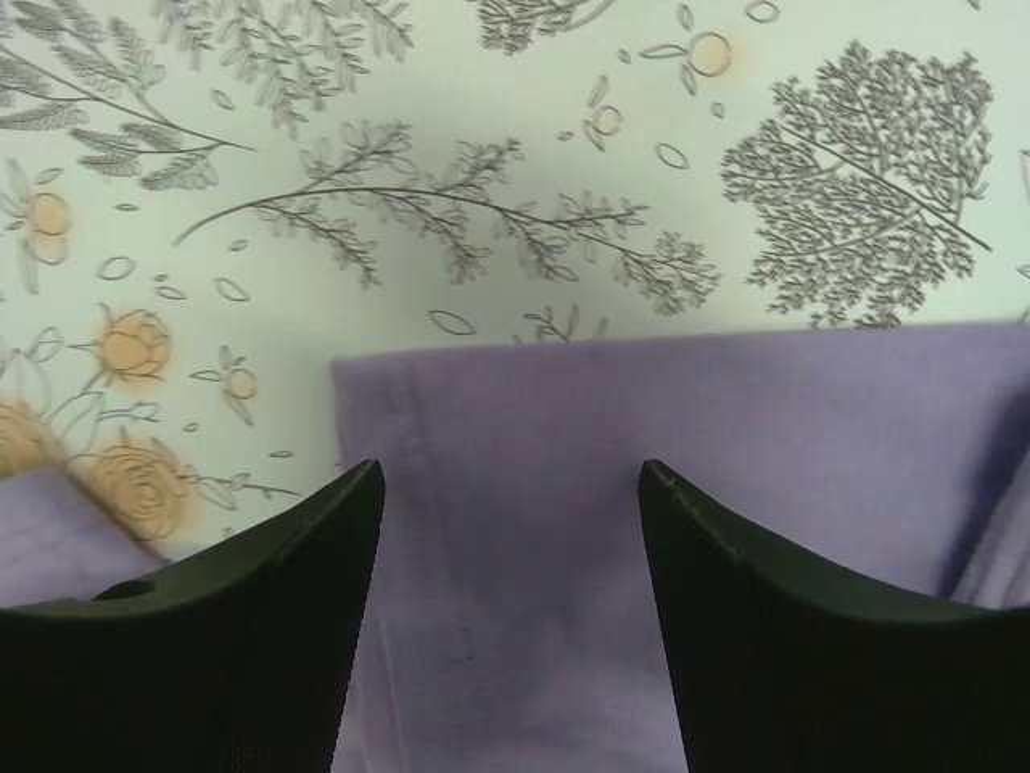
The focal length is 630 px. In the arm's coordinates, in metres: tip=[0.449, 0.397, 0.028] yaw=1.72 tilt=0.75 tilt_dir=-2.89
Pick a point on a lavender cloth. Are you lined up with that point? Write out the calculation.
Lavender cloth: pixel (509, 651)
Where the gripper would land if it went straight down: (513, 467)
Offset right in the picture ≈ -0.001 m
Offset up in the picture ≈ -0.050 m
Picture right, in the arm's axes = (cos(yaw), sin(yaw)) = (cos(1.72), sin(1.72)) = (-0.149, 0.989)
Picture up, in the arm's axes = (-sin(yaw), cos(yaw)) = (-0.989, -0.149)
Move = offset right × picture right + offset up × picture up = -0.001 × (-0.149, 0.989) + (-0.050) × (-0.989, -0.149) = (0.050, 0.006) m
New position = tip + move = (0.449, 0.397) + (0.050, 0.006) = (0.499, 0.403) m
Length of the move = √(0.050² + 0.006²) = 0.050 m
Lined up (within 0.02 m)? 0.050 ≥ 0.02, so no
